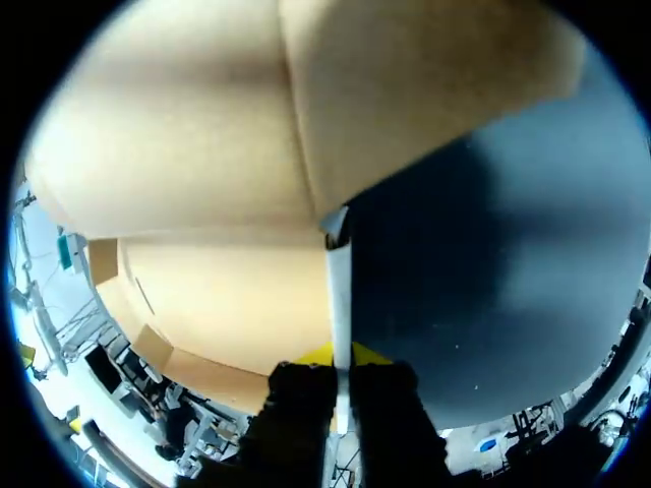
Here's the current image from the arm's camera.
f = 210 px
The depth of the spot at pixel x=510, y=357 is 12.0 cm.
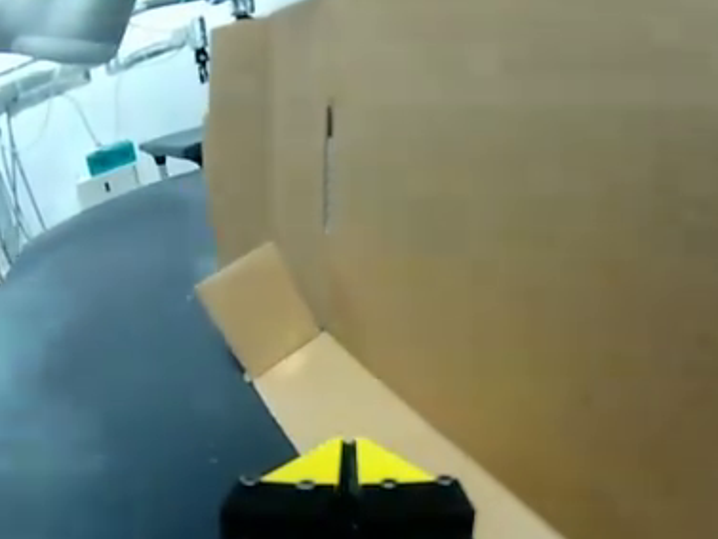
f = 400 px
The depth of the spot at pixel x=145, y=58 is 172.1 cm.
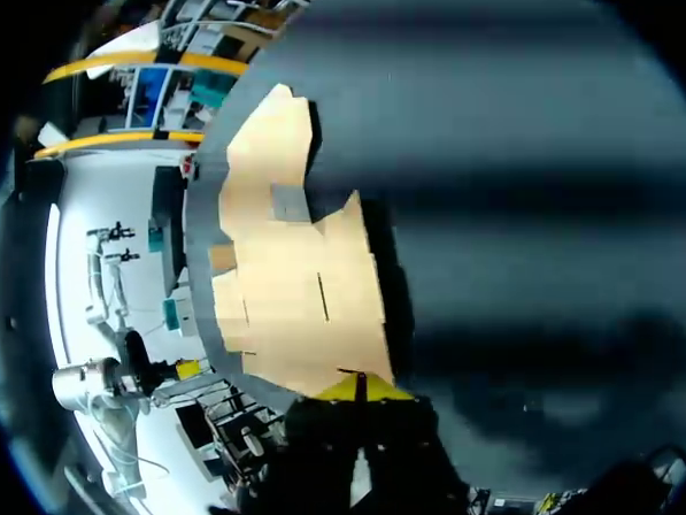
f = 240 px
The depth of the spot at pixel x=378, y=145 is 17.5 cm.
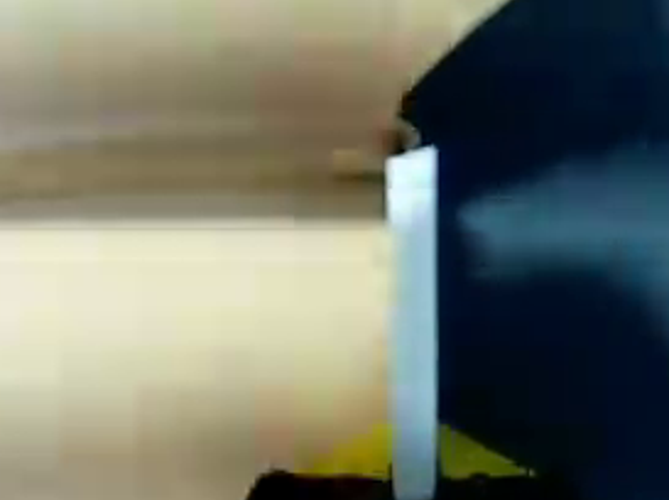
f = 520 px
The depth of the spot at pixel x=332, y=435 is 10.8 cm.
